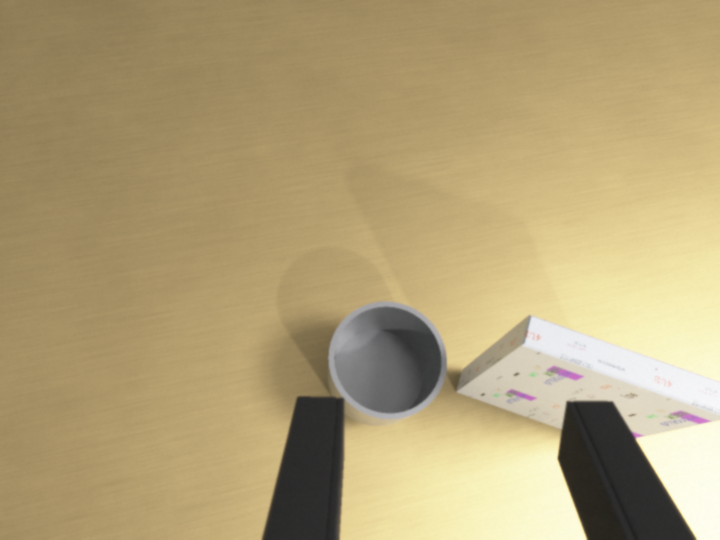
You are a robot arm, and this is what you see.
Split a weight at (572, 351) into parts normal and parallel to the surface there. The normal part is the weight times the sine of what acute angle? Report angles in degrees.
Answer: 90
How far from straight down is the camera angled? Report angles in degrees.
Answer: 21
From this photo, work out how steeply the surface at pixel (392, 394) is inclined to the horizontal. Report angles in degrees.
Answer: 0
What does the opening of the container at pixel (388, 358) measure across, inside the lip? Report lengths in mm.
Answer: 49
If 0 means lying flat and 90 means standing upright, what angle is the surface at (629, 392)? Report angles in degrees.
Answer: 90
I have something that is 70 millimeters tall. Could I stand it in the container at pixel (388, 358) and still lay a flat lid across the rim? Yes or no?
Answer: No
